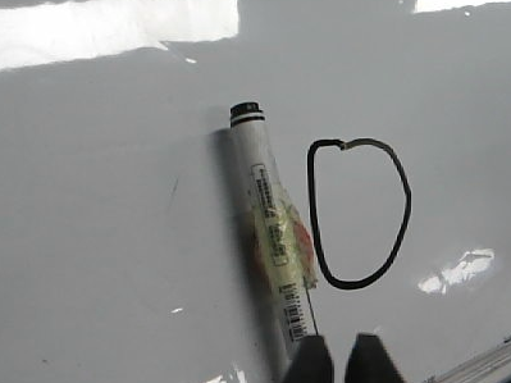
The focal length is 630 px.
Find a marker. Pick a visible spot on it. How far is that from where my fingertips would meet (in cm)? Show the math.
Where the fingertips would meet: at (340, 380), depth: about 11.6 cm
Marker: at (274, 214), depth: about 26.8 cm
Forward = object depth - fingertip depth = 26.8 - 11.6 = 15.2 cm
Right of the fingertips: about -2.9 cm
Down from the fingertips: about -2.7 cm
Straight-line distance = sqrt(forward^2 + right^2 + down^2) = sqrt(15.2^2 + (-2.9)^2 + (-2.7)^2) = 15.7 cm
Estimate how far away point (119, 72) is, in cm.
26.7
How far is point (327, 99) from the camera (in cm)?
32.7
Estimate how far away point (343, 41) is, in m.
0.341
